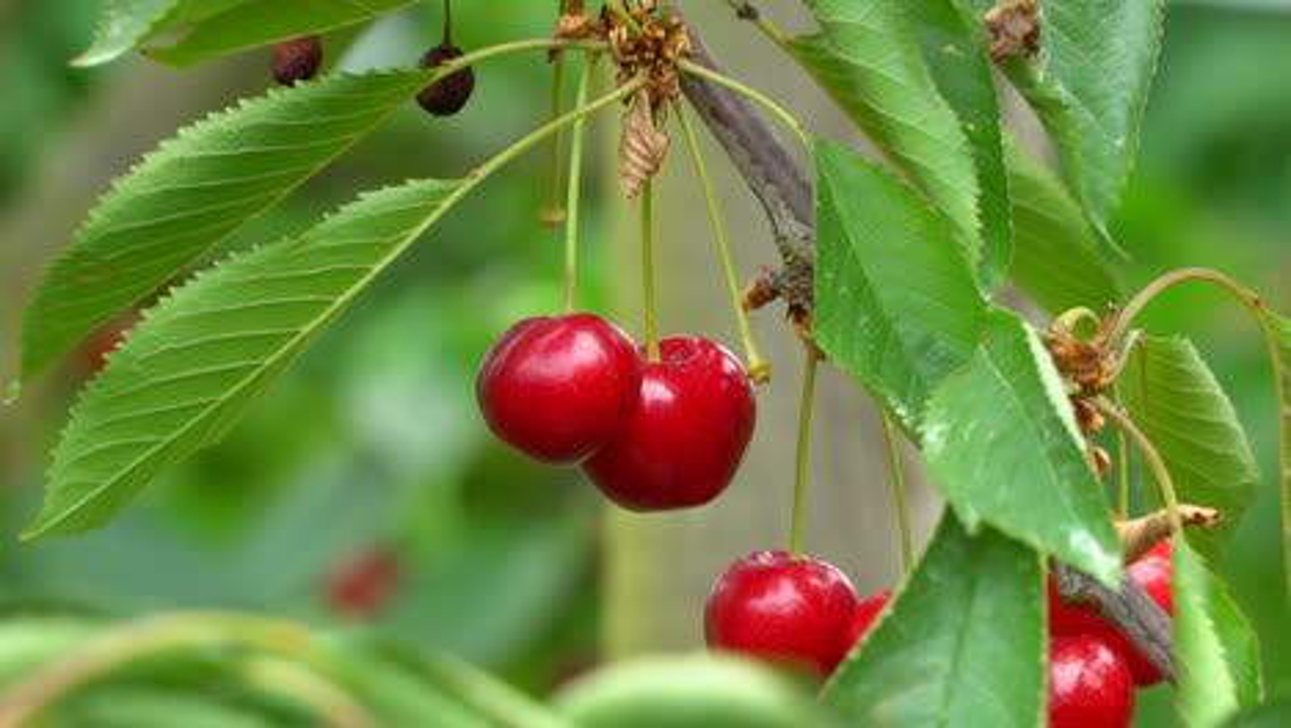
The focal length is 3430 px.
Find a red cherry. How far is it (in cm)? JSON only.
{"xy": [679, 431], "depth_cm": 44.5}
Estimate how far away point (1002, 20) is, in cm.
42.6
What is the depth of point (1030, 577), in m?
0.388
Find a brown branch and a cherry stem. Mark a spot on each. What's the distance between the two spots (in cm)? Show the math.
Brown branch: pixel (757, 158), depth ≈ 43.5 cm
Cherry stem: pixel (724, 249), depth ≈ 43.4 cm
Offset across the image ≈ 1.2 cm
Depth offset = 43.5 - 43.4 = 0.1 cm
Distance = sqrt(offset across the image^2 + depth offset^2) = sqrt(1.2^2 + 0.1^2) = 1.2 cm
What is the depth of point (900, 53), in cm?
42.2
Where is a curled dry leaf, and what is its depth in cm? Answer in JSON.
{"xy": [641, 147], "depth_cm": 43.8}
